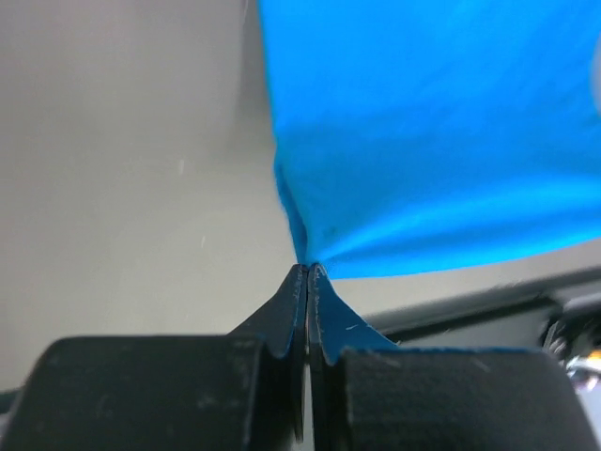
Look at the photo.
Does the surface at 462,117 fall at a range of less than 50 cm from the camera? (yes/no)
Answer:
yes
